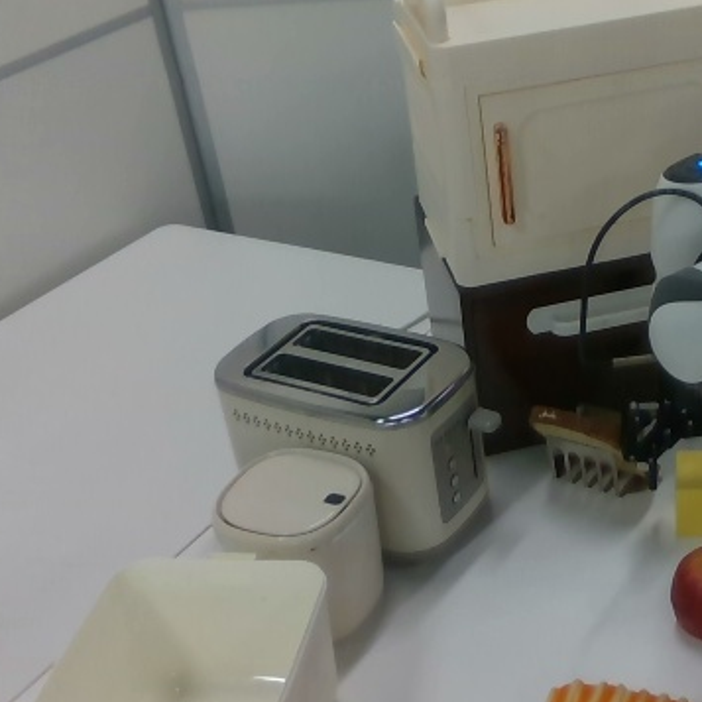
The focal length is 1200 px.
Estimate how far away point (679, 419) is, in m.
1.120
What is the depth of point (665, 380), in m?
1.089
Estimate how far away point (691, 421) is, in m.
1.112
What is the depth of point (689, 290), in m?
0.884
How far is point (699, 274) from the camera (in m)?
0.893
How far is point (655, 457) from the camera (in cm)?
114.4
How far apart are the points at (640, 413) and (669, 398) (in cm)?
3.4
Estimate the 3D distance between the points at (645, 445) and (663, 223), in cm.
25.7
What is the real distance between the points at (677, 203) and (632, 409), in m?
0.230
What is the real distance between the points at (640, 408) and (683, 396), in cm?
5.3
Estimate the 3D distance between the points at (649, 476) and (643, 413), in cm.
7.8
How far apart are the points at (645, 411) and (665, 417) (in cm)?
1.9
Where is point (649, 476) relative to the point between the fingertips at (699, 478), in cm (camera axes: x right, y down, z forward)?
-5.1, -0.3, -1.7
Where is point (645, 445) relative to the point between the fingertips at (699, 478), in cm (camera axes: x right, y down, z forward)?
-5.6, -3.5, -3.0
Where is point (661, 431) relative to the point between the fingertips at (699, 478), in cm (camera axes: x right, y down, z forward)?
-4.2, -4.8, -3.8
